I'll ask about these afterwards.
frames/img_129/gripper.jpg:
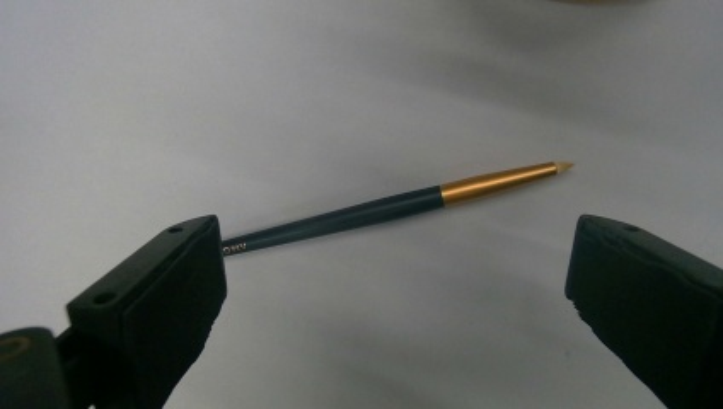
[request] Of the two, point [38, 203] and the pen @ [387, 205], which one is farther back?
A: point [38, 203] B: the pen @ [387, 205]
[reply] A
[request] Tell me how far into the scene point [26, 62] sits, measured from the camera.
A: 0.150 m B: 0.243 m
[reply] A
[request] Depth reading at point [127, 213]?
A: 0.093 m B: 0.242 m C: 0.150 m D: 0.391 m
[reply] C
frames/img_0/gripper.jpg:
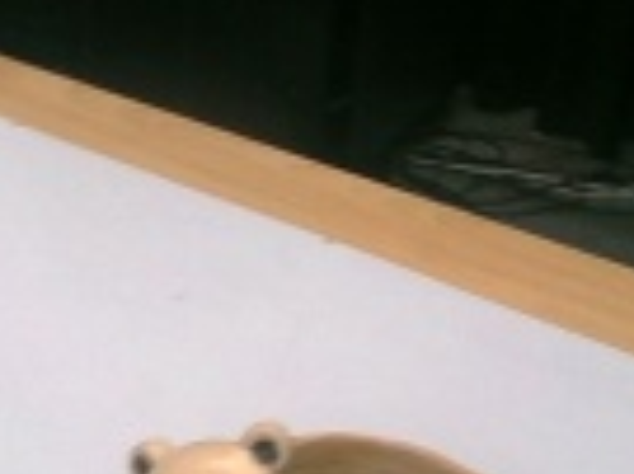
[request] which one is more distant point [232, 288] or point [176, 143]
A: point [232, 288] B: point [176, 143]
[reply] B
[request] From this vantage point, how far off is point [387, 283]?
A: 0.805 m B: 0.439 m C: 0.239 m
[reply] B
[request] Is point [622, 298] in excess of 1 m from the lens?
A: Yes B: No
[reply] B
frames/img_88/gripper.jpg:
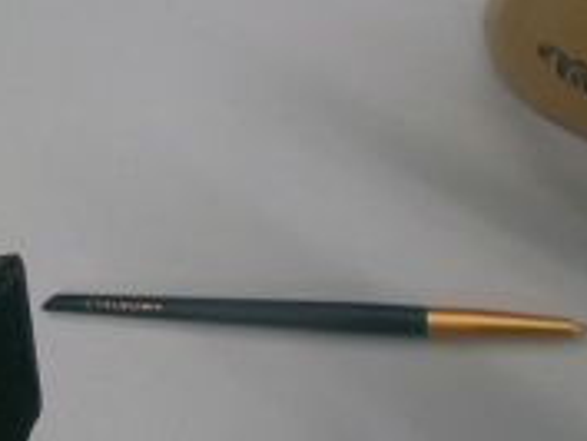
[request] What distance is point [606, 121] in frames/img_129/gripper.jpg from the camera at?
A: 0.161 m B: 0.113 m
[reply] B
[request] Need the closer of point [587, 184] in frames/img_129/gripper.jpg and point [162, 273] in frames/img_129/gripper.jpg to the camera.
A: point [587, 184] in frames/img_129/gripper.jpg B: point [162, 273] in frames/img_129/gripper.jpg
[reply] B
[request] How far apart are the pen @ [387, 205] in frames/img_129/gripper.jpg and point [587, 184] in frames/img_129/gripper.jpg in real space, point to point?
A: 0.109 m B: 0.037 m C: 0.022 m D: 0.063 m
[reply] D
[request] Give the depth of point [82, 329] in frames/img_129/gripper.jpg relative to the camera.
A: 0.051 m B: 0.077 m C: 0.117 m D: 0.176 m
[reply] A
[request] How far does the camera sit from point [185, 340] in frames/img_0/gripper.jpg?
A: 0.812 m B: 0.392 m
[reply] B
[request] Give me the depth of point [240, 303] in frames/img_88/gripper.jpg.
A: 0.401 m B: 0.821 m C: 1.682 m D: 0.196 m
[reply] D
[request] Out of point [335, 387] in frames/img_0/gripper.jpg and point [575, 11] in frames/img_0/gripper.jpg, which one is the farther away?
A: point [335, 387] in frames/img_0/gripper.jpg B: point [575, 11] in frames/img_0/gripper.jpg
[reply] B
